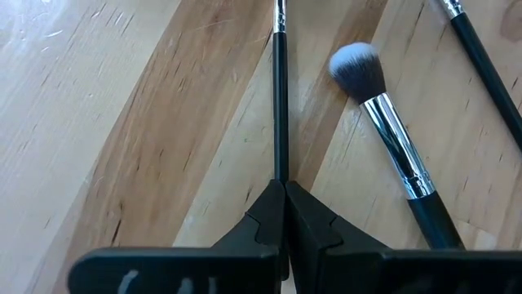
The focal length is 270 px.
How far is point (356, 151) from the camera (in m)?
0.099
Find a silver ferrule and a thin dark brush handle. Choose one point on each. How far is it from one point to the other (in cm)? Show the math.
Silver ferrule: pixel (379, 109), depth: about 9.9 cm
Thin dark brush handle: pixel (428, 208), depth: about 9.6 cm
Gap across the image: about 4.1 cm
Depth gap = 9.9 - 9.6 = 0.3 cm
Straight-line distance = sqrt(gap across the image^2 + depth gap^2) = sqrt(4.1^2 + 0.3^2) = 4.1 cm
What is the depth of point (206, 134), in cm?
9.6
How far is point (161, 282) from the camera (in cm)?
3.5
